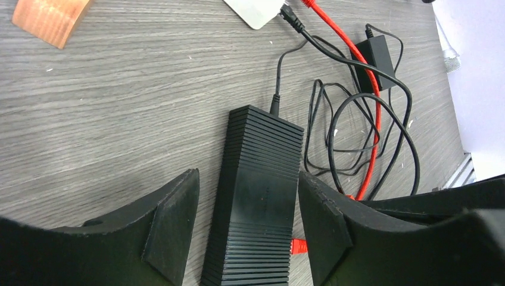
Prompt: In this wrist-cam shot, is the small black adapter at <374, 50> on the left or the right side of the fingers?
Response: Right

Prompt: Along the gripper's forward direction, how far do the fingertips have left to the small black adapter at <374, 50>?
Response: Roughly 227 mm

